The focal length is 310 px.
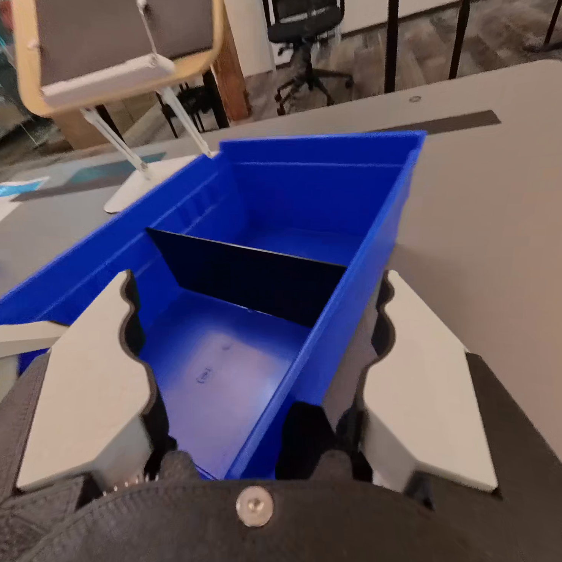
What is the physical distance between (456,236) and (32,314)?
375 millimetres

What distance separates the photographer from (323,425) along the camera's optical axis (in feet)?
0.426

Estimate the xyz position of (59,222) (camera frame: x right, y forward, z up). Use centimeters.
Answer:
(-41.3, 54.5, 10.7)

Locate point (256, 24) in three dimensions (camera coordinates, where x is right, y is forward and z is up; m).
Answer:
(-0.278, 3.390, 2.723)

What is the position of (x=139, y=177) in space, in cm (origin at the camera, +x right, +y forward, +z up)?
(-28.0, 59.0, 20.1)

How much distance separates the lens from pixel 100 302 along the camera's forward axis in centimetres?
9.9

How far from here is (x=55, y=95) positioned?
41.3cm

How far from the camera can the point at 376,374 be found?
0.079 meters

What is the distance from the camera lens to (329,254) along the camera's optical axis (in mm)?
323

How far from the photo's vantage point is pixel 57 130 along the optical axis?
12.312 ft

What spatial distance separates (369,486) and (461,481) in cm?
2.0

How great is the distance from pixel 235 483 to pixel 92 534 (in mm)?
22

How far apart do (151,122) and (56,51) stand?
3543 millimetres

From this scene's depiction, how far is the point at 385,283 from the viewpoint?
0.121m

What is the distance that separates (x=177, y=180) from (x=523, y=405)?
0.327 metres

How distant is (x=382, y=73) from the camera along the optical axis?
2752 mm

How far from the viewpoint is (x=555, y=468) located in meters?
0.061

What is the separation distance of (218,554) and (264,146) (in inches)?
12.99
